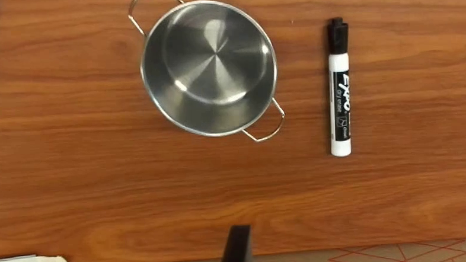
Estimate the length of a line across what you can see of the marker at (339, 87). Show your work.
True size ≈ 12.3 cm
Opposite edges: (337, 18), (341, 156)
Size in pixels = sqrt((341 - 337)^2 + (156 - 18)^2) = 138 px
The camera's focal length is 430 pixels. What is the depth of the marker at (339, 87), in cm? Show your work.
Distance = focal length * true size / size in pixels = 430 * 12.3 / 138 = 38.3 cm
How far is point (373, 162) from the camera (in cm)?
43.5
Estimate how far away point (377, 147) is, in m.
0.428
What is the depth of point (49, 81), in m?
0.370
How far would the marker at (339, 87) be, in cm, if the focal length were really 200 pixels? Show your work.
Distance = focal length * true size / size in pixels = 200 * 12.3 / 138 = 17.8 cm
